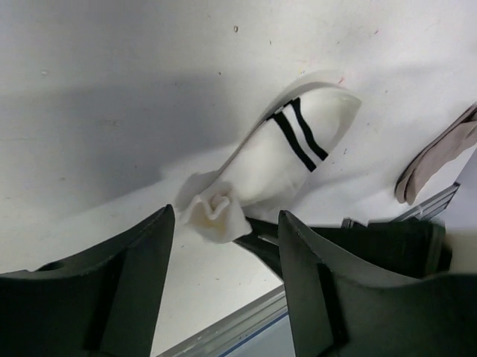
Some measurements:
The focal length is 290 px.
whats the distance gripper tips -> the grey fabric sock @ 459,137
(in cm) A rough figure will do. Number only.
44
